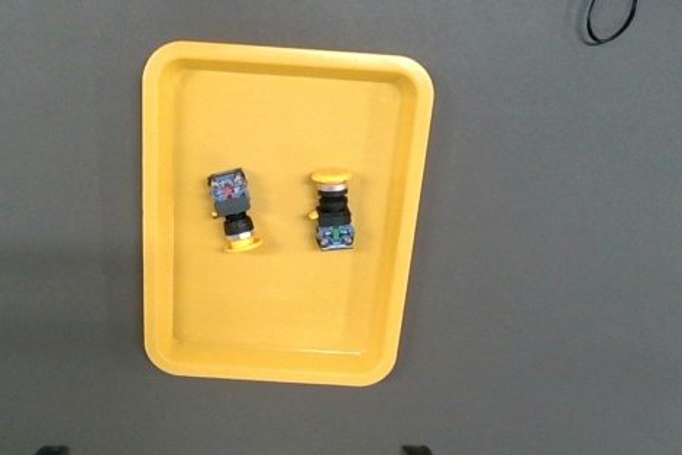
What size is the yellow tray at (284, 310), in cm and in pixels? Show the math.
Real size ≈ 33.2 cm
Edge pixels: (268, 380), (290, 49)
Size in pixels = √((290 − 268)² + (380 − 49)²) = 332 px
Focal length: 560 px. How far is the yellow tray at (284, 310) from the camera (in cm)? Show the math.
Depth = focal length × real size / size in pixels = 560 × 33.2 / 332 = 56.0 cm
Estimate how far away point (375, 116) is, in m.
0.537
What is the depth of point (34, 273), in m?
0.597
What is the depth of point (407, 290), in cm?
59.1
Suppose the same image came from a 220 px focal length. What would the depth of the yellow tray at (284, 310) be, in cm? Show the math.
Depth = focal length × real size / size in pixels = 220 × 33.2 / 332 = 22.0 cm
